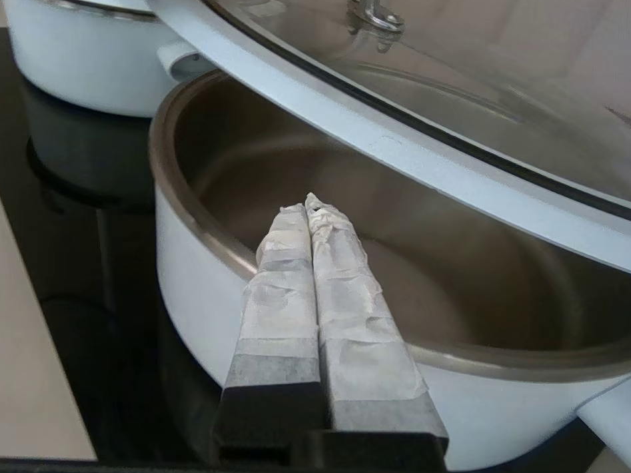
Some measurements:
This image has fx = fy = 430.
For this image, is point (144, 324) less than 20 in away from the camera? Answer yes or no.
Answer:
yes
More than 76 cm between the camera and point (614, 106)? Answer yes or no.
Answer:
no
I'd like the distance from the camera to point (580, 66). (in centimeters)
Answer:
approx. 39.4 cm
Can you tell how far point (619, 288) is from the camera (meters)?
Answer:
approx. 0.246 m
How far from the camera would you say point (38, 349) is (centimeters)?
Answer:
approx. 23.2 cm
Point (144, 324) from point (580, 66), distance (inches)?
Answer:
approx. 16.4 in
